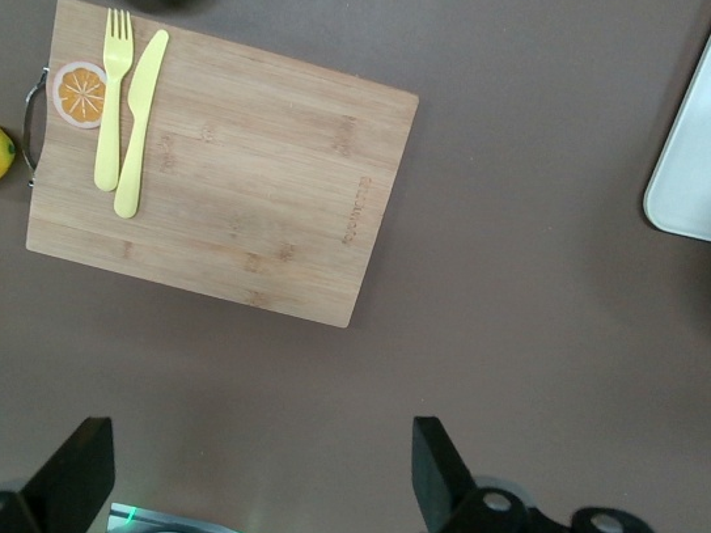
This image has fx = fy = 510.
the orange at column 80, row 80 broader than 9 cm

Nope.

